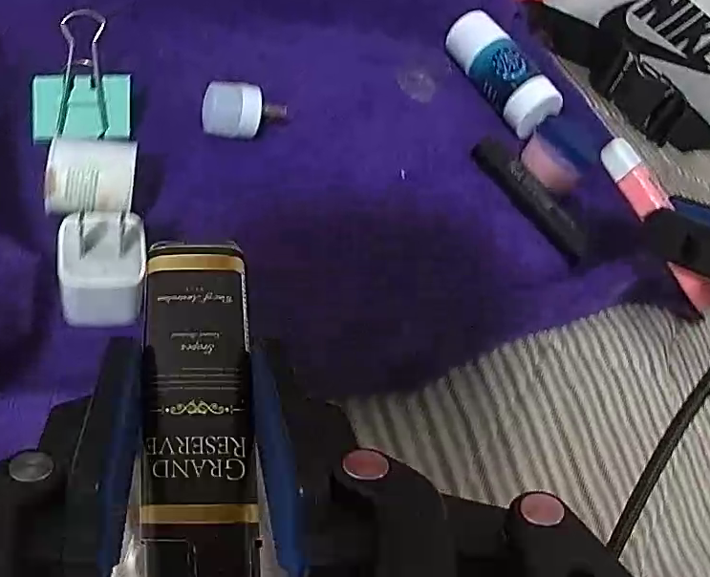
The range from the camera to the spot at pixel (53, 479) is 7 cm.
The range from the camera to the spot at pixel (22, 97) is 21 cm.
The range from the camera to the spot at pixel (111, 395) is 9 cm.
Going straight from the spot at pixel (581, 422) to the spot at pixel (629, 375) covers 5 cm.
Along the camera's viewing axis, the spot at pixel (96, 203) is 19 cm out.
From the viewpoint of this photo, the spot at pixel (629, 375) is 27 cm away.
